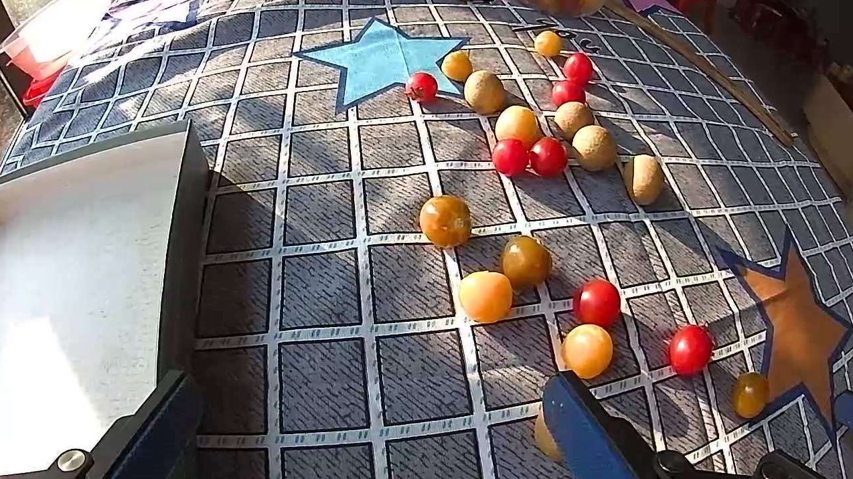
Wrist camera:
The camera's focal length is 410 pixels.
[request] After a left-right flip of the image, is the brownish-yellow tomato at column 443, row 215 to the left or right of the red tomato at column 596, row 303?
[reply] right
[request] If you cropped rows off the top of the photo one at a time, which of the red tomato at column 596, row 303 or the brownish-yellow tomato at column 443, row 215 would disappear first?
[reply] the brownish-yellow tomato
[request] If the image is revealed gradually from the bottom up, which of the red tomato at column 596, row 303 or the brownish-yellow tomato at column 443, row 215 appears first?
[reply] the red tomato
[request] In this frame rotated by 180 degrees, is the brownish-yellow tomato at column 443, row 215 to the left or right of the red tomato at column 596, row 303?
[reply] right
